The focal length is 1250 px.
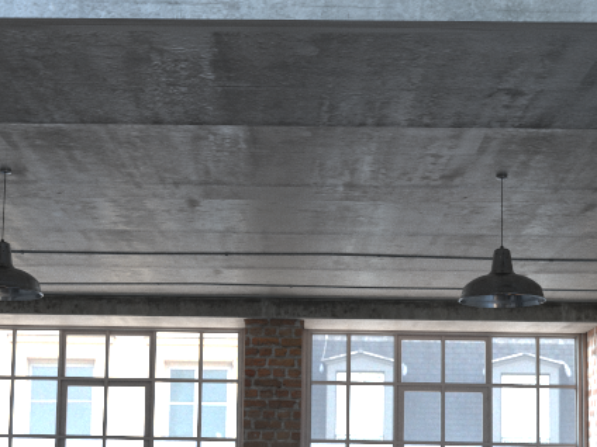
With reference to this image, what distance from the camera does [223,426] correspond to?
12627 millimetres

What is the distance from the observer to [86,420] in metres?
12.6

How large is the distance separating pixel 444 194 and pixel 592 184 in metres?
0.90

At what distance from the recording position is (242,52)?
4154 mm

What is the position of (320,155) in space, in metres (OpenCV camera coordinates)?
(0.12, -0.38, 7.09)

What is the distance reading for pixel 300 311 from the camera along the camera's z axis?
12.0 m

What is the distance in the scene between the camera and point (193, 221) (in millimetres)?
8789

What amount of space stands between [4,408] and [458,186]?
22.0 ft

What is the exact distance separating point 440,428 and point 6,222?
5536mm

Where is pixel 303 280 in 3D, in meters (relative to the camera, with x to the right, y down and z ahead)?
(0.04, 0.51, 11.07)

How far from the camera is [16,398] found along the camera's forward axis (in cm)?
1269

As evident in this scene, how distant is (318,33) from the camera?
157 inches

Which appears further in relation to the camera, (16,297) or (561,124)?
(16,297)

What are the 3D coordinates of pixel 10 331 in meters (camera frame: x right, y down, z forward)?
(-2.99, 1.11, 12.84)

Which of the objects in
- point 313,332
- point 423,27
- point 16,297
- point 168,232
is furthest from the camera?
point 313,332

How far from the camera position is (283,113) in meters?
4.78

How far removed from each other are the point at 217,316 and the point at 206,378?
101 cm

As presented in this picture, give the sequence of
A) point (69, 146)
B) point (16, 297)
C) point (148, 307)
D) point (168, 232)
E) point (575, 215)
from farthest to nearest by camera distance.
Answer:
point (148, 307), point (168, 232), point (575, 215), point (16, 297), point (69, 146)

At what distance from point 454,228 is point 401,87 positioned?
177 inches

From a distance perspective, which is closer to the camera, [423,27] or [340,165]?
[423,27]

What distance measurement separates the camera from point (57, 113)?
4812mm

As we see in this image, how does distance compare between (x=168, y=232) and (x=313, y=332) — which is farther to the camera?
(x=313, y=332)

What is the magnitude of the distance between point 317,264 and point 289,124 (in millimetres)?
5466
